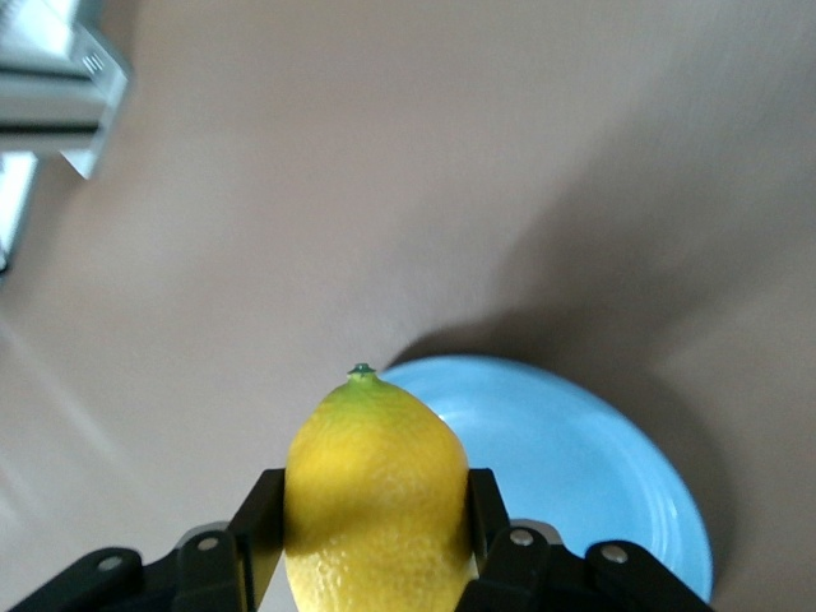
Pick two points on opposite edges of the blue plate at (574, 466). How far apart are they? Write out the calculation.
True size ≈ 15.7 cm
Opposite edges: (394, 367), (708, 543)
Apparent size = √((708 - 394)² + (543 - 367)²) = 360 px
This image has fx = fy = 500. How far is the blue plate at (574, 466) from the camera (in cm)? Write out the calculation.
Distance from the camera = focal length · true size / apparent size = 500 · 15.7 / 360 = 21.8 cm
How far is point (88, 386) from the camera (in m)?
0.424
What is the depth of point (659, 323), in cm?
21.5
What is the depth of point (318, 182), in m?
0.265
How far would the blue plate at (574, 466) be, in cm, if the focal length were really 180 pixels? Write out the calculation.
Distance from the camera = focal length · true size / apparent size = 180 · 15.7 / 360 = 7.8 cm
